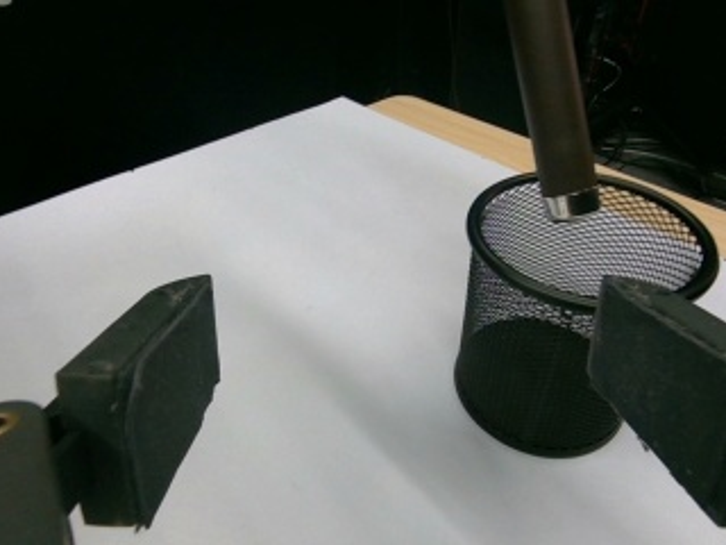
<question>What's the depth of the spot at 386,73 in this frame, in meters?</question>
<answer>1.298 meters</answer>
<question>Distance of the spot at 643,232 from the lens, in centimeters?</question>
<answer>20.9 centimeters</answer>
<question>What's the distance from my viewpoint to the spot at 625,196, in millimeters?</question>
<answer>212 millimeters</answer>
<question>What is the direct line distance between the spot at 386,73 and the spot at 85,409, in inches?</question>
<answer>53.3 inches</answer>
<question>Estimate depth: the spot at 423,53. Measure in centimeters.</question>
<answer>134.3 centimeters</answer>
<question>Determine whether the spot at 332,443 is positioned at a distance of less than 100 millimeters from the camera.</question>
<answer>no</answer>
